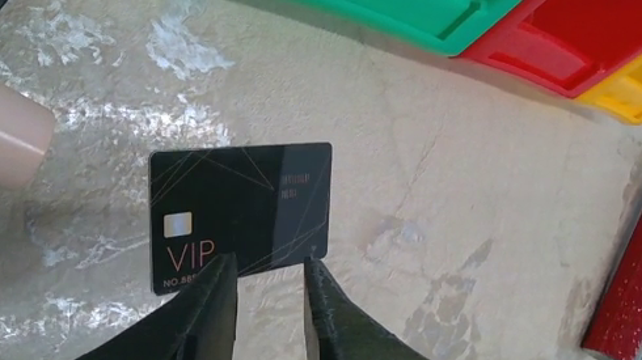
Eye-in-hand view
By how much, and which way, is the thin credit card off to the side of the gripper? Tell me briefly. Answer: 0.8cm left to line up with the thin credit card.
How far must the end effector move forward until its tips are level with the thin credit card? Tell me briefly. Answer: Looks like 5.1cm.
